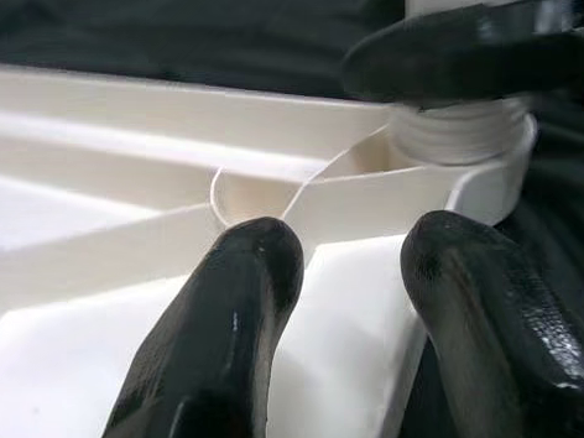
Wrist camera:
In this image, the depth of the surface at column 408, row 81 is roughly 13 centimetres.
The distance between the camera and the surface at column 97, row 158 comes out to 22 centimetres.
Along the camera's viewing axis, the surface at column 463, row 81 is 12 centimetres out.
The scene depth at the surface at column 386, row 220 is 17 centimetres.
Taking depth into account, the surface at column 97, row 158 and the surface at column 523, row 36 are 18 centimetres apart.
In this image, the depth of the surface at column 523, row 36 is roughly 11 centimetres.
Measured in 3D, the distance from the surface at column 463, row 81 to the surface at column 386, row 220 is 6 centimetres.
